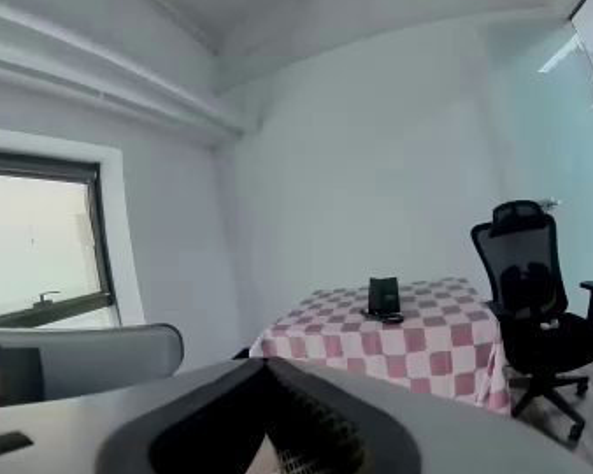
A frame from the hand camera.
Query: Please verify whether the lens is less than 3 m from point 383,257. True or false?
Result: true
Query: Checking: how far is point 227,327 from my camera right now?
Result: 2.11 m
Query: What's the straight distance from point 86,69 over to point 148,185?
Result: 0.81 m
